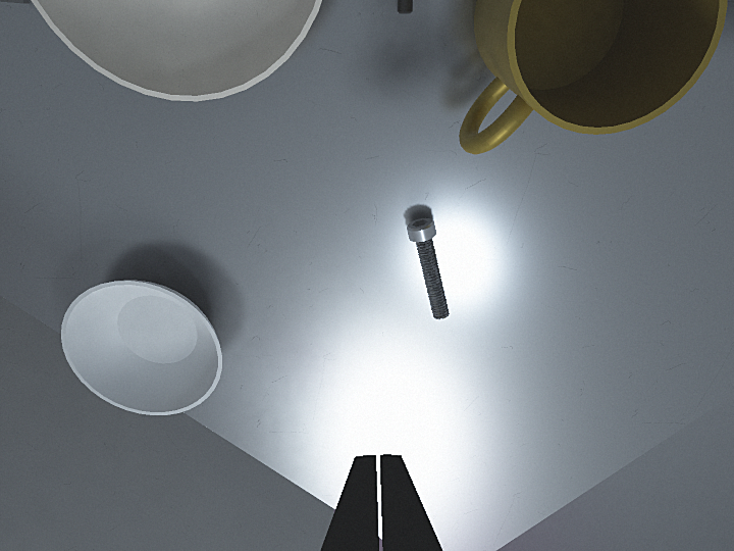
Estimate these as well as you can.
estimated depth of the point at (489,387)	43.8 centimeters
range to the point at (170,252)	39.8 centimeters
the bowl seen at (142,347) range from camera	43.1 centimeters
